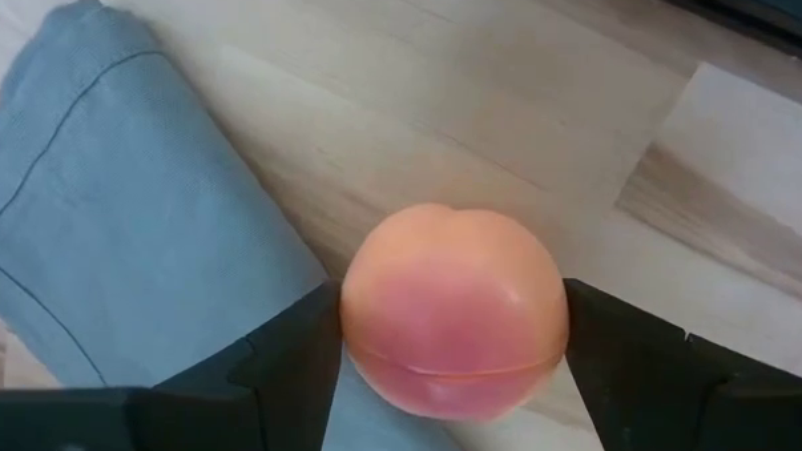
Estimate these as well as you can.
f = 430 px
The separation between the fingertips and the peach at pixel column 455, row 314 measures 0.9 in.
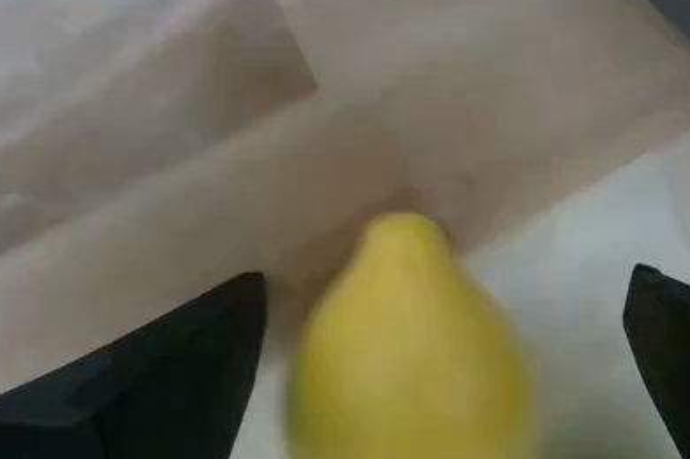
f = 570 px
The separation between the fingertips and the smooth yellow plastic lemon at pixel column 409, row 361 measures 0.6 in.
